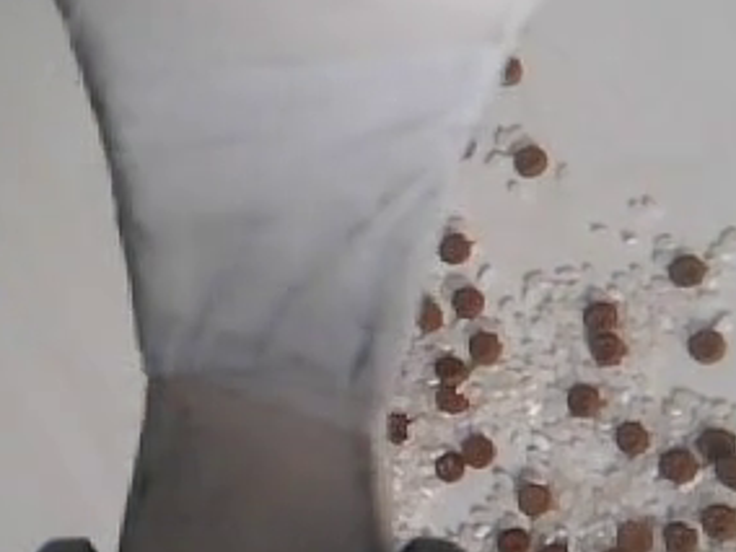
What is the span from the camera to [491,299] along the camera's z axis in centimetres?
31.7

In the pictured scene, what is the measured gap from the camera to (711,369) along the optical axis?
29.8 centimetres

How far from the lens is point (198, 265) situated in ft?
0.335

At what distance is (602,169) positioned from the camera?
31.1 centimetres

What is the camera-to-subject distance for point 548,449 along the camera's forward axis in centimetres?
30.8

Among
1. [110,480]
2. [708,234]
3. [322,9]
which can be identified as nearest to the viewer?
[322,9]

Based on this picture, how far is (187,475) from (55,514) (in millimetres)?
267

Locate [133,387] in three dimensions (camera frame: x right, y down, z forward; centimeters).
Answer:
(-6.6, 3.1, 35.3)

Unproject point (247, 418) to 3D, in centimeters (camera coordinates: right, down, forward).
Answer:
(-1.0, 1.2, 10.6)

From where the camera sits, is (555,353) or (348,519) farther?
(555,353)

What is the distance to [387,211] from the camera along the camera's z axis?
103mm

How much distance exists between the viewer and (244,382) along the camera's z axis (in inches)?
4.15

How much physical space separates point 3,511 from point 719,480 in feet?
0.651

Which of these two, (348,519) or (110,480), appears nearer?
(348,519)

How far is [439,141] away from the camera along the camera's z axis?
0.103 m

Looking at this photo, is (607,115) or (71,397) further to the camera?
(71,397)

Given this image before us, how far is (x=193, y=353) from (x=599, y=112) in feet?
0.737

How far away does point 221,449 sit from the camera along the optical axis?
10.7 cm

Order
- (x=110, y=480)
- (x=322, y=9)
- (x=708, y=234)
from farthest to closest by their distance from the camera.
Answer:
(x=110, y=480) > (x=708, y=234) > (x=322, y=9)

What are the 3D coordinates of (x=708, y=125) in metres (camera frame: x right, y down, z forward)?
(0.078, -0.035, 0.304)

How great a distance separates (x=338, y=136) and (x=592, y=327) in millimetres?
216
